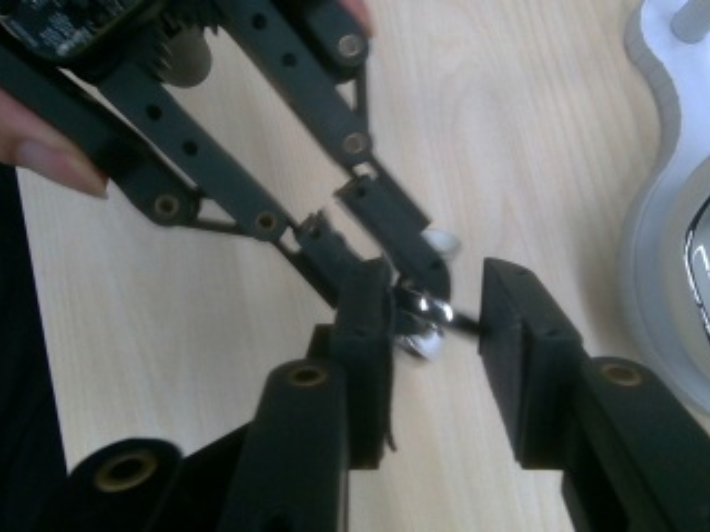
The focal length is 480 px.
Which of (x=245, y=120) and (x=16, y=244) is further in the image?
(x=16, y=244)

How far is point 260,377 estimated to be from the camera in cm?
26.6

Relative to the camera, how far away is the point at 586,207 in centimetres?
25.8

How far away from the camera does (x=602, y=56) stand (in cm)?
26.3

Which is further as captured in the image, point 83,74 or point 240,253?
point 240,253

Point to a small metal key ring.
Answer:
(418,326)

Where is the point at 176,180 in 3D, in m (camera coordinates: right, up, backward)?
(-0.044, 0.021, -0.122)

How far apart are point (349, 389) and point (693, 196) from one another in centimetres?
19.6

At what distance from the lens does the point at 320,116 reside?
0.12m

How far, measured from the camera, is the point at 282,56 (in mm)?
121

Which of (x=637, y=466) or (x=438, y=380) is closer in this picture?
(x=637, y=466)

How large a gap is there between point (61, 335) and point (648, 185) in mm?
330

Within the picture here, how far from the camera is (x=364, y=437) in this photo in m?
0.08

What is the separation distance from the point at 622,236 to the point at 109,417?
0.970ft

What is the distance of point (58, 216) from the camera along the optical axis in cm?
28.0

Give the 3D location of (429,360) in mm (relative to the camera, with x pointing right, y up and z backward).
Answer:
(41, -51, -260)

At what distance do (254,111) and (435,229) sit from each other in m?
0.12

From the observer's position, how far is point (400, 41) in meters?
0.27
